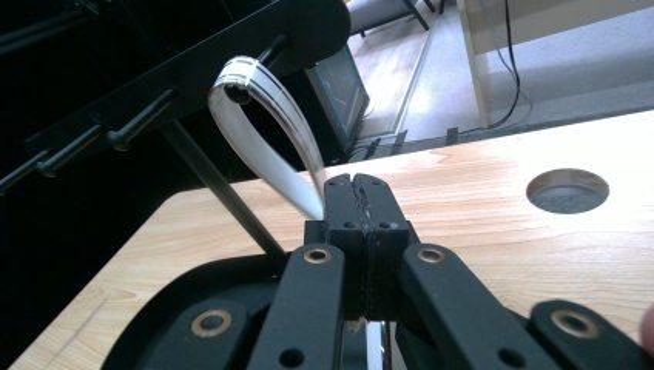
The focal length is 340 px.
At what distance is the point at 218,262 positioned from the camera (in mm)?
302

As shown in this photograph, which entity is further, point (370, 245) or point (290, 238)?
point (290, 238)

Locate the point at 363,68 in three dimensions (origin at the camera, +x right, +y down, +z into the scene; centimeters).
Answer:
(30.0, -94.5, 272.6)

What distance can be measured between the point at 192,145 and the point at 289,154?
48.77 inches

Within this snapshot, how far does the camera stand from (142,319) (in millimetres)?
297

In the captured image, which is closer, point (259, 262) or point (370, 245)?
point (370, 245)

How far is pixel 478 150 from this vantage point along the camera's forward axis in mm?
319

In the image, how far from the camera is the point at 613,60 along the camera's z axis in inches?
54.44

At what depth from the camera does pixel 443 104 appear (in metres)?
1.720

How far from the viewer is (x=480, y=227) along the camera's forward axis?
9.82 inches

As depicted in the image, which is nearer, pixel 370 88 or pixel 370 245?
pixel 370 245

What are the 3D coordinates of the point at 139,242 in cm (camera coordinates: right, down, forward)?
(-27.1, 8.4, 48.3)

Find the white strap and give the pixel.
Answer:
[266, 116]

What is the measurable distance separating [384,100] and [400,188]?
1.832 metres

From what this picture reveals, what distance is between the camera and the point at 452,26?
8.495ft

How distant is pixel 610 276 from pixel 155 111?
25.2 cm

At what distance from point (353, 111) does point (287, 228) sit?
1.594 metres

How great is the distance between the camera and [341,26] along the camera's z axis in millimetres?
119
